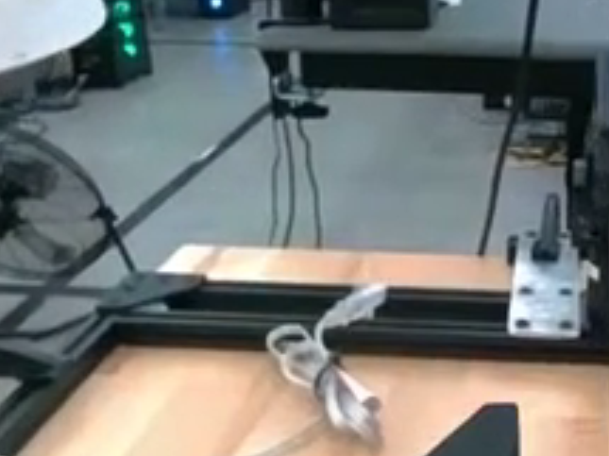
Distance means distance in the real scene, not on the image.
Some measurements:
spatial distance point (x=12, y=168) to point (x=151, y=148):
1.46 metres
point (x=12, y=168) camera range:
2.63 metres
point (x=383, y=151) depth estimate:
3.74 metres
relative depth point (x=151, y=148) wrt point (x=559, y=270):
3.38 metres
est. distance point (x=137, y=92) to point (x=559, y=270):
4.44 metres
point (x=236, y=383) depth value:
0.63 metres
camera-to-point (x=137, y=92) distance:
4.96 metres
